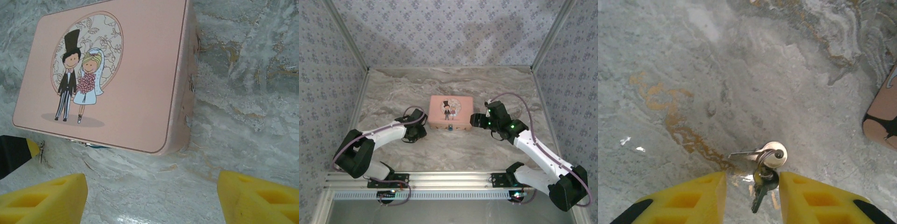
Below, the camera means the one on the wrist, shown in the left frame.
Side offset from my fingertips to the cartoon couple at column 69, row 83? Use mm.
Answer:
left by 101 millimetres
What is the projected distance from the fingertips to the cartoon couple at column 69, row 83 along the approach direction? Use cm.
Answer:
15.2 centimetres
